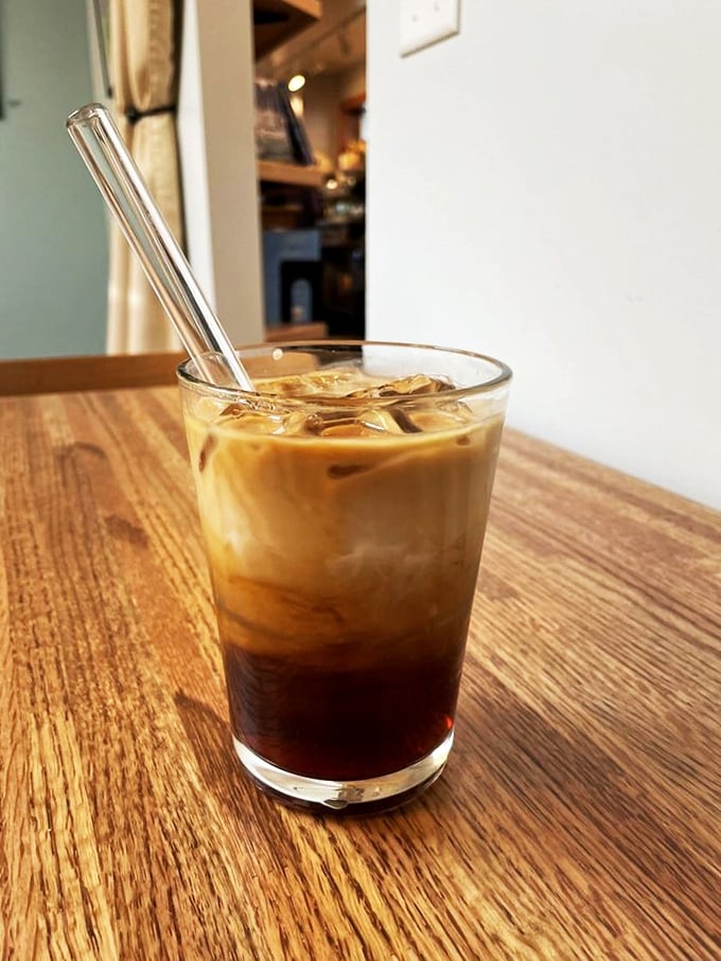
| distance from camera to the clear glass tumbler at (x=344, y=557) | 28cm |
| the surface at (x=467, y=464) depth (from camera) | 28cm |
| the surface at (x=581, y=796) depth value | 30cm |
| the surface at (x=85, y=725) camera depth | 33cm |
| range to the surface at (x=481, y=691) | 35cm |
